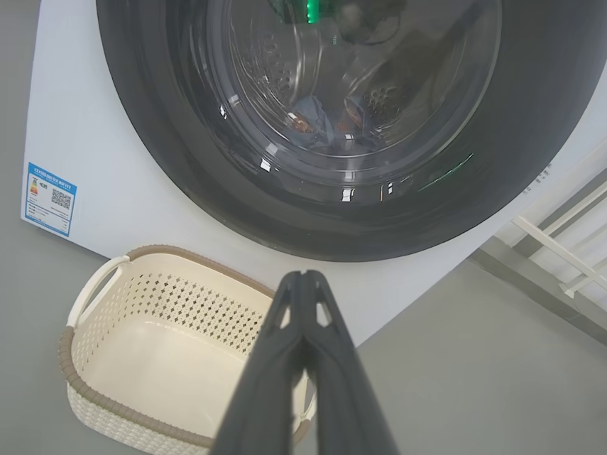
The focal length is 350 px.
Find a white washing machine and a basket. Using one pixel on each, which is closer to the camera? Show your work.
White washing machine: at (368, 96), depth ~ 43.0 cm
Basket: at (157, 341), depth ~ 54.8 cm
Comparison: 43.0 < 54.8
Closer: white washing machine
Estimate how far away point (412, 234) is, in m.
0.453
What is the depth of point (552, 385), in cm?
117.5
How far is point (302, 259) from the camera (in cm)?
54.0
